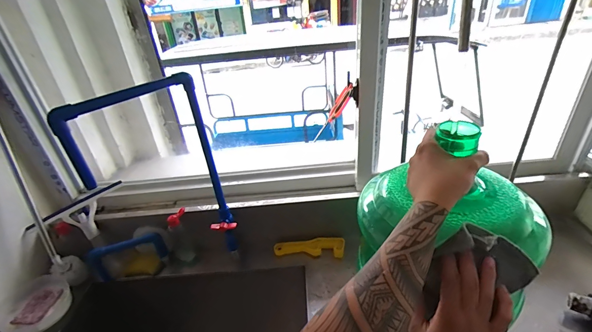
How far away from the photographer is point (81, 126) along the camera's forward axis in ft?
3.028

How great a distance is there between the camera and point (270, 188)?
36.30 inches

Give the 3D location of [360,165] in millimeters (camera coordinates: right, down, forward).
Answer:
(177, -1, 836)

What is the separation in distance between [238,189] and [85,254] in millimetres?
421

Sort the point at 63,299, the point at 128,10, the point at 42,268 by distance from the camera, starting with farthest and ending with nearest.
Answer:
the point at 128,10 > the point at 42,268 > the point at 63,299

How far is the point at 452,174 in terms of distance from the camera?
1.215ft

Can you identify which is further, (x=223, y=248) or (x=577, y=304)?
(x=223, y=248)

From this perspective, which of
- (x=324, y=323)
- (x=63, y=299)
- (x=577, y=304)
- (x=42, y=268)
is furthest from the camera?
(x=42, y=268)

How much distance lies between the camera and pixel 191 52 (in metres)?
2.472

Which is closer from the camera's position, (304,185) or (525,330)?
(525,330)

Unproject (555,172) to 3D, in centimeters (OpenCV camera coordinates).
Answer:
(72.5, 1.8, 85.3)

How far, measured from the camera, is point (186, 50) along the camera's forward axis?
8.157 feet

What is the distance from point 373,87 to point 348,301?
55.3 centimetres

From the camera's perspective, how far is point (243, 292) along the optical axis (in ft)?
2.905

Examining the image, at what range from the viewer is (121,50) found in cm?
98.3

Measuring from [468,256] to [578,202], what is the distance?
75.2 cm

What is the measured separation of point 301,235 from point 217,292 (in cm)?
29.4

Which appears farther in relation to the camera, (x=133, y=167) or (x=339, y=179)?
(x=133, y=167)

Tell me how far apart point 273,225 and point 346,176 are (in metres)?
0.254

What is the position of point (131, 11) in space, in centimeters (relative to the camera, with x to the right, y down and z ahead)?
(-54.3, -50.9, 100.9)

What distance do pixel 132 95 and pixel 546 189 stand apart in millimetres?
1071

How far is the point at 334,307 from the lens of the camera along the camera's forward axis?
1.002 ft

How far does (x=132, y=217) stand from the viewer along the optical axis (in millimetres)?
849
